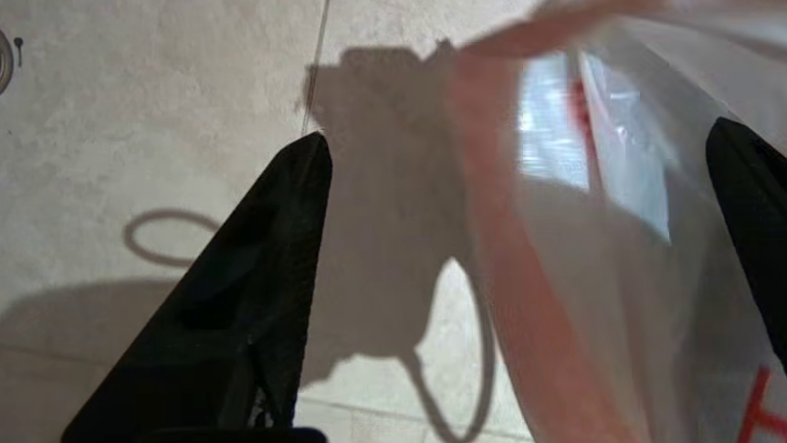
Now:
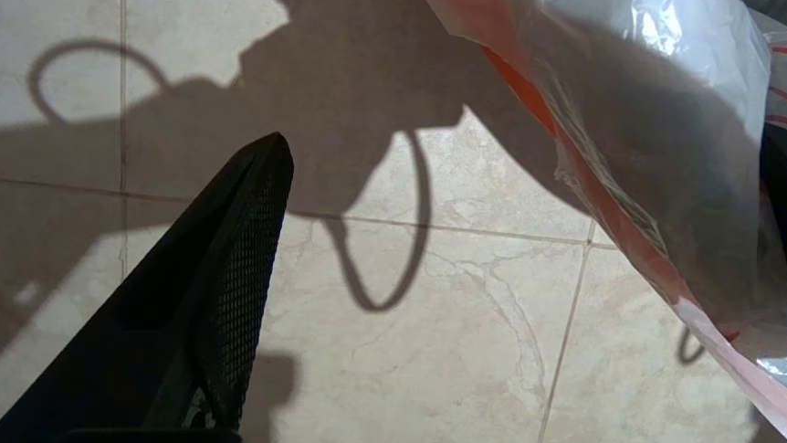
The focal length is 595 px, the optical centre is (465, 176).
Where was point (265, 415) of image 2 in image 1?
out of view
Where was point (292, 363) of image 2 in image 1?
out of view
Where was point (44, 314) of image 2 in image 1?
out of view
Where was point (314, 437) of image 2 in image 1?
out of view
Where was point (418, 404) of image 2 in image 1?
out of view
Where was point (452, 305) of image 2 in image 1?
out of view
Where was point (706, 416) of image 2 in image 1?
out of view
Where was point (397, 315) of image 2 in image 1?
out of view
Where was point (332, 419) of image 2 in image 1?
out of view
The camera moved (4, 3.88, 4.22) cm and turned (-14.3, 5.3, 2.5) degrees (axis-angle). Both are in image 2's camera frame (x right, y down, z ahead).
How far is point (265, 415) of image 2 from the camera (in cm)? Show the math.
Same point in image 1: out of view, so can't triangulate
Depth by eye ~ 43.1 cm
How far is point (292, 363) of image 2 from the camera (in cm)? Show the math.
Same point in image 1: out of view, so can't triangulate
Depth by eye ~ 42.0 cm
